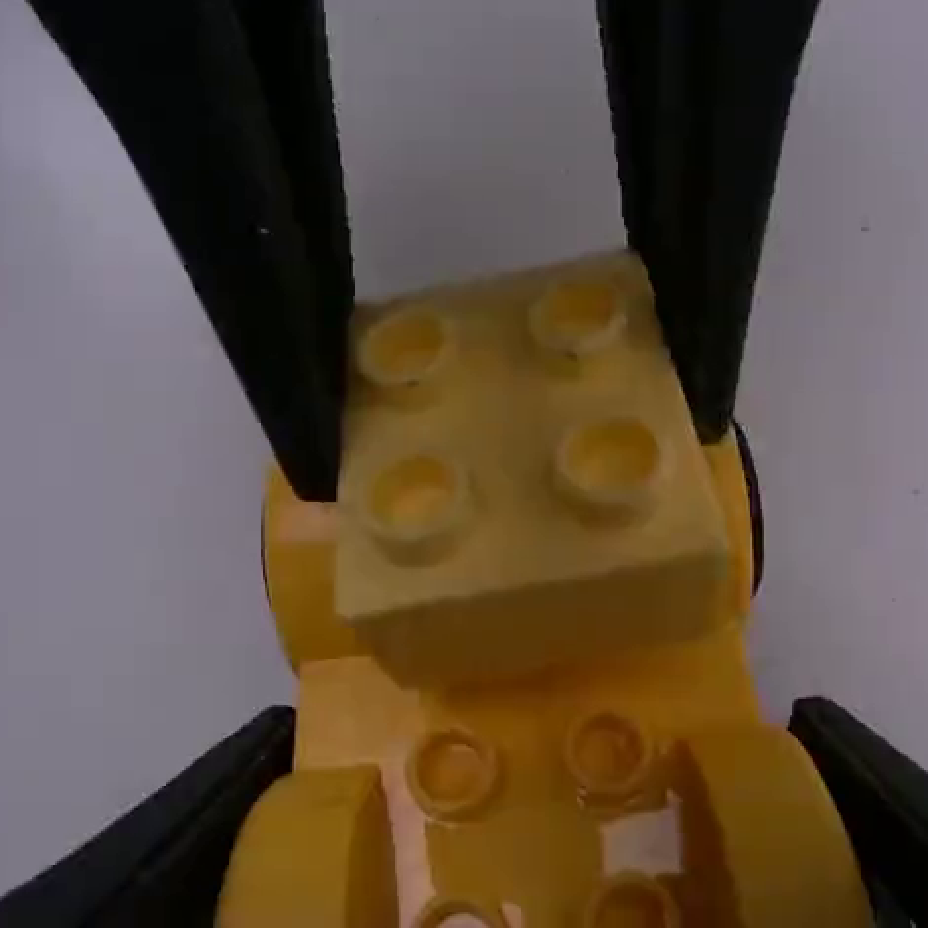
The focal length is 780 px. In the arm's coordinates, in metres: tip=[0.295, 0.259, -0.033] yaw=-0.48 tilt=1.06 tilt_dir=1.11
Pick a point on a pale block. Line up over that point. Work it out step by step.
Pale block: pixel (516, 443)
Going straight down, the gripper lands at: (553, 747)
Gap right in the image ≈ -0.003 m
Gap up in the image ≈ 0.018 m
Image right, in the arm's axes = (cos(yaw), sin(yaw)) = (cos(-0.48), sin(-0.48)) = (0.887, -0.462)
Image up, in the arm's axes = (-sin(yaw), cos(yaw)) = (0.462, 0.887)
Move = gap right * image right + gap up * image up = -0.003 * (0.887, -0.462) + 0.018 * (0.462, 0.887) = (0.006, 0.017) m
New position = tip + move = (0.295, 0.259) + (0.006, 0.017) = (0.301, 0.276) m
Length of the move = sqrt(0.006^2 + 0.017^2) = 0.018 m
Already lined up (within 0.02 m)? 0.018 < 0.02, so yes
